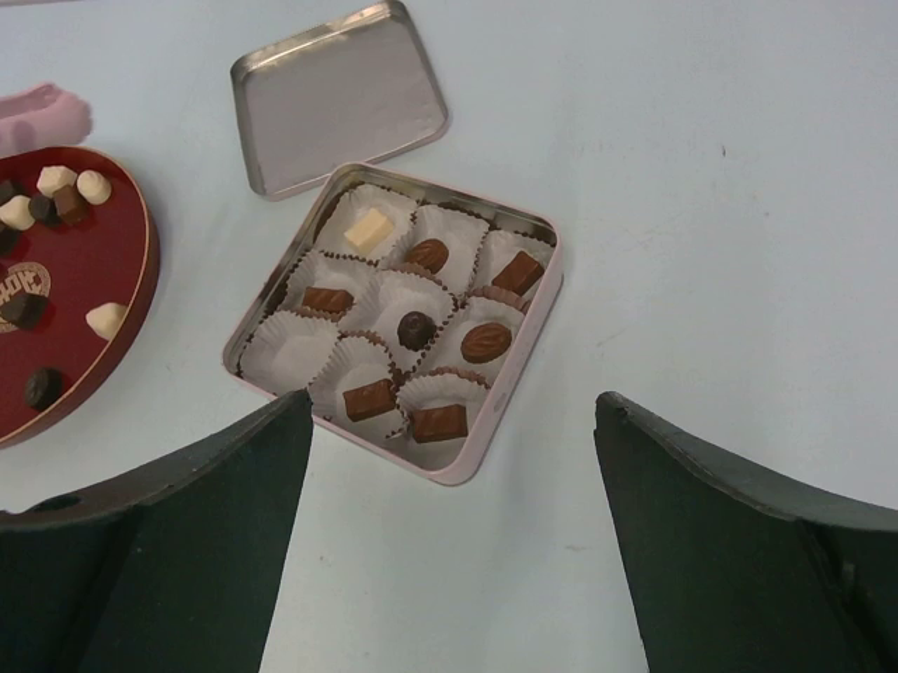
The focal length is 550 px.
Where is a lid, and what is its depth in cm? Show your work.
Position in the image: (341, 91)
Opposite edges: (240, 135), (429, 62)
Size in the image = sqrt((429 - 240)**2 + (135 - 62)**2) = 203 px
Real size ~ 18.8 cm
Depth = focal length * real size / size in the image = 550 * 18.8 / 203 = 50.9 cm
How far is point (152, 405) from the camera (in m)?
0.42
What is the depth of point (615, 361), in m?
0.37
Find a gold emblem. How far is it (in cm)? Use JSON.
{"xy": [25, 276], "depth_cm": 49.3}
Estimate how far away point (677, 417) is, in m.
0.35
